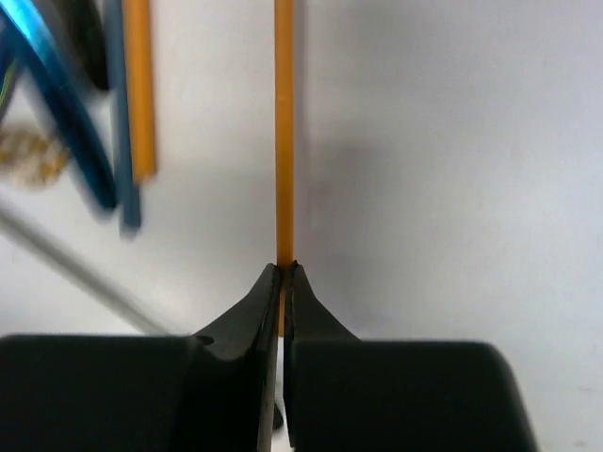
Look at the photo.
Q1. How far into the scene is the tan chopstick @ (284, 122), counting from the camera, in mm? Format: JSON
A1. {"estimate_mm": 130}

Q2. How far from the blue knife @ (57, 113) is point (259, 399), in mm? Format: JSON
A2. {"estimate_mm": 144}

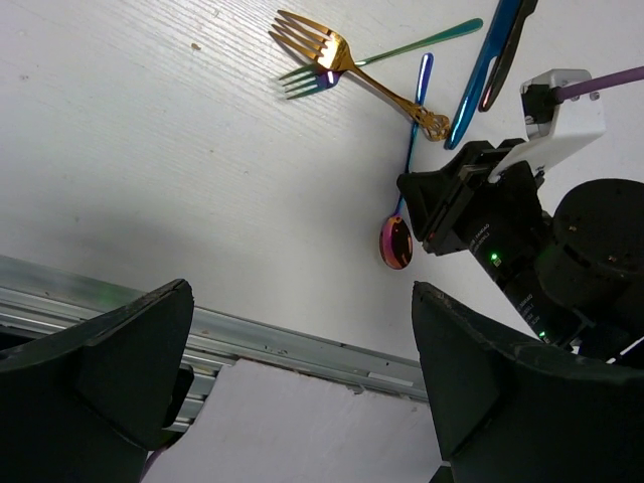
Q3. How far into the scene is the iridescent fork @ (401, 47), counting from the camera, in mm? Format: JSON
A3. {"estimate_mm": 356}

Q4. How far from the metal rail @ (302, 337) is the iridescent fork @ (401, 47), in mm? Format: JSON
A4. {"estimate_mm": 303}

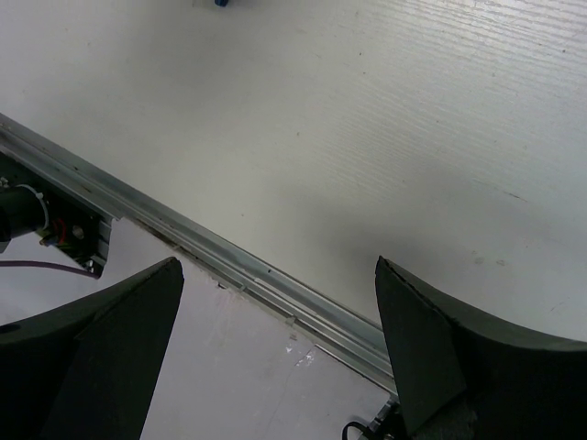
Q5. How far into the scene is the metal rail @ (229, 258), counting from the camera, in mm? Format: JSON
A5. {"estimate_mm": 396}

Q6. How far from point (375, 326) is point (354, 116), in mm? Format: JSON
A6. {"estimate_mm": 192}

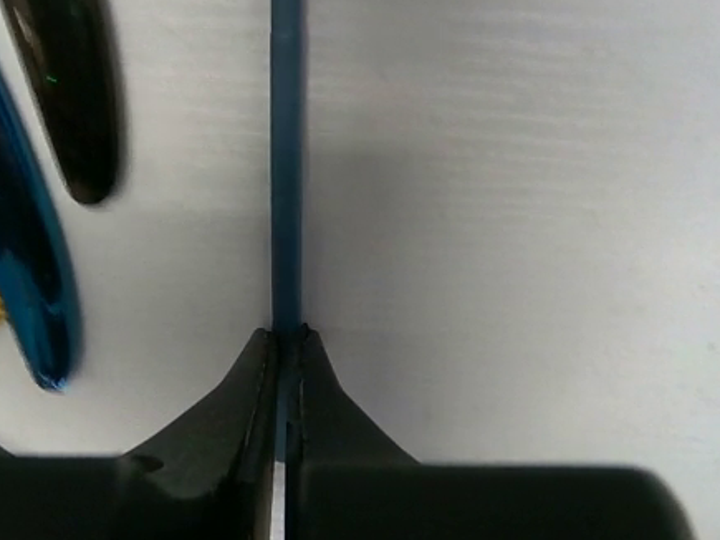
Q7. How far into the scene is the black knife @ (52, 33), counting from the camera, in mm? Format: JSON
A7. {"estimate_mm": 112}

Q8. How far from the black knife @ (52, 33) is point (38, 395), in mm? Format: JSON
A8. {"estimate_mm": 93}

